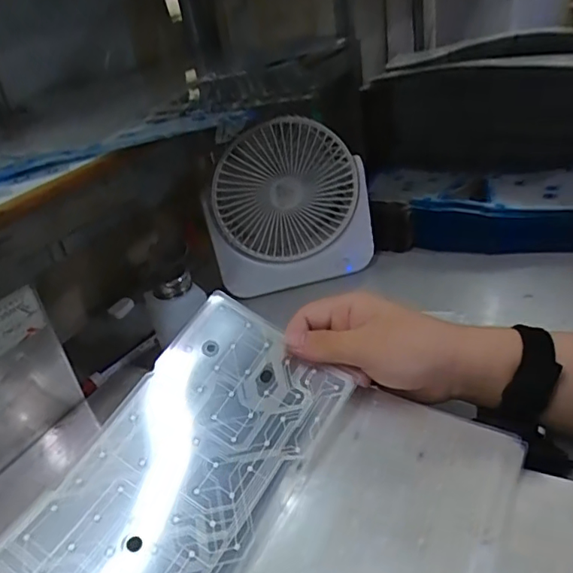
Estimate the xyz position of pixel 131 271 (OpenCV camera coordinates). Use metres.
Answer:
(-0.222, -0.022, 0.752)

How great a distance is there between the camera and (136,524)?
11.80 inches

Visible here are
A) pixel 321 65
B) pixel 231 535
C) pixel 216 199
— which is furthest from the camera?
pixel 321 65

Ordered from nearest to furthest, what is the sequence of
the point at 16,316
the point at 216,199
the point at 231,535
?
the point at 231,535
the point at 16,316
the point at 216,199

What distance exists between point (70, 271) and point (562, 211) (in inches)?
24.67

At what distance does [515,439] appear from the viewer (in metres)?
0.341

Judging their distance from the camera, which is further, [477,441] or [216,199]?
[216,199]

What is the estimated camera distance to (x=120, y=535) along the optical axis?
0.969 ft

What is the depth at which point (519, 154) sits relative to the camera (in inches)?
30.86

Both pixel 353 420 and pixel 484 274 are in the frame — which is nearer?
pixel 353 420

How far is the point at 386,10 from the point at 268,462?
1244 mm

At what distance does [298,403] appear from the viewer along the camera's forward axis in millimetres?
350

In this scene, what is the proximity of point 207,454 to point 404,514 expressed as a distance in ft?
0.405

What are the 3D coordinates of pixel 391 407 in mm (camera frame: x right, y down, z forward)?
(73, 84, 366)

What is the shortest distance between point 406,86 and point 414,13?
0.634m

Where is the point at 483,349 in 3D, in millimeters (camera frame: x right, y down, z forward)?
(135, 43, 360)

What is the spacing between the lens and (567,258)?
62.9cm

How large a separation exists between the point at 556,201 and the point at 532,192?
5.4 centimetres

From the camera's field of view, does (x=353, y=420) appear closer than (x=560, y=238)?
Yes

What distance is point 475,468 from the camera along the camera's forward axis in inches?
12.85

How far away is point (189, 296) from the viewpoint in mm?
534

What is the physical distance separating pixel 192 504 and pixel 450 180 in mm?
589

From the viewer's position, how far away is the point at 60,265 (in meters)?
0.684
